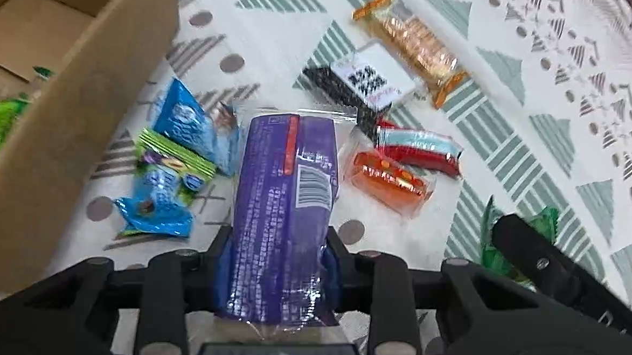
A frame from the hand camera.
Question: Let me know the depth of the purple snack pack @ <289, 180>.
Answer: About 144 millimetres

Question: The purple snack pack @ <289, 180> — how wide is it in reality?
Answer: About 33 millimetres

